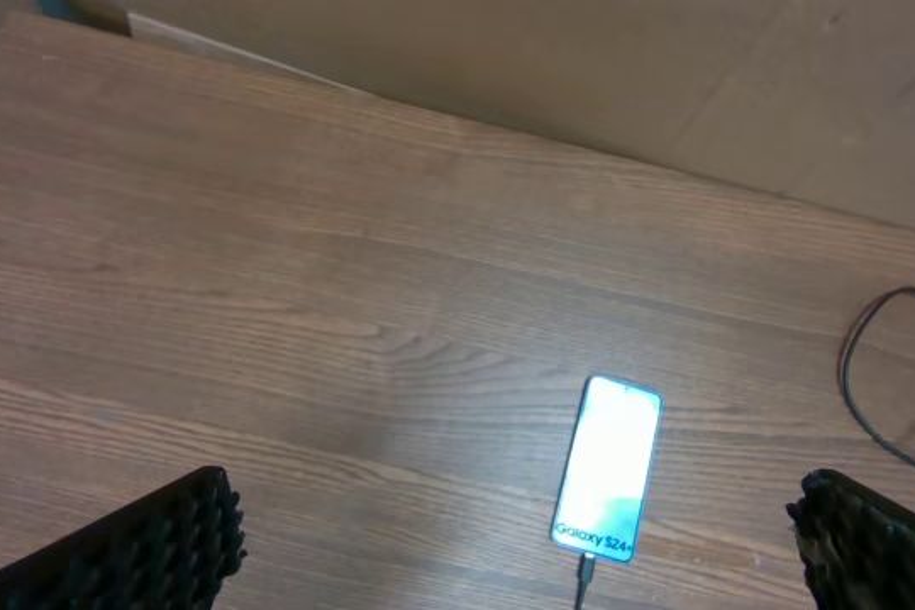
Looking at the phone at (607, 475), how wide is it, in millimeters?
76 mm
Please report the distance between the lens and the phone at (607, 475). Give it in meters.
0.507 m
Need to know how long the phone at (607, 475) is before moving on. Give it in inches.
6.2 in
